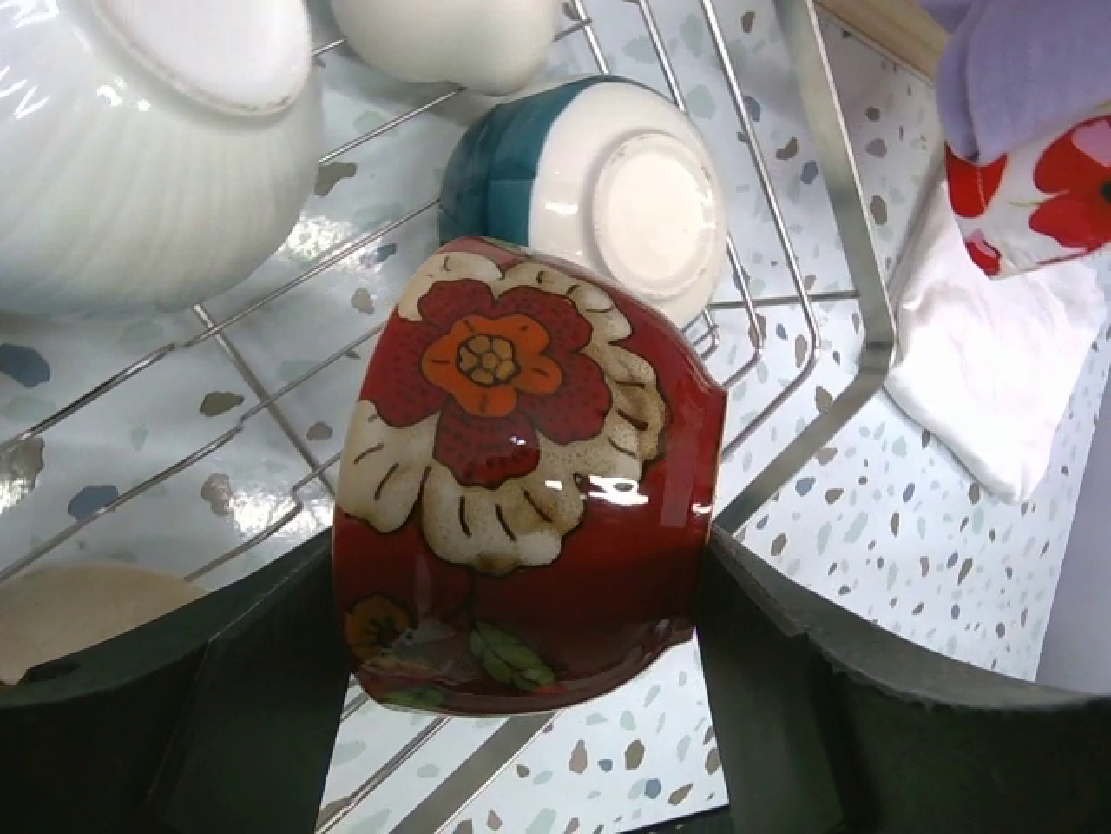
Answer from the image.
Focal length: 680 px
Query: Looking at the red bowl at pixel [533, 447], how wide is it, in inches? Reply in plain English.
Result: The true width of the red bowl at pixel [533, 447] is 2.7 in.
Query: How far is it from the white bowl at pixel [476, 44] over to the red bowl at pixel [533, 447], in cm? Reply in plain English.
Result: A string stretched from the white bowl at pixel [476, 44] to the red bowl at pixel [533, 447] would measure 17.6 cm.
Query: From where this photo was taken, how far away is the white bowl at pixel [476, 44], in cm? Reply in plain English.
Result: In camera coordinates, the white bowl at pixel [476, 44] has a depth of 22.9 cm.
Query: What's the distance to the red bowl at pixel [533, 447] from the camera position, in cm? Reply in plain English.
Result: Seen from the camera, the red bowl at pixel [533, 447] lies at a depth of 11.6 cm.
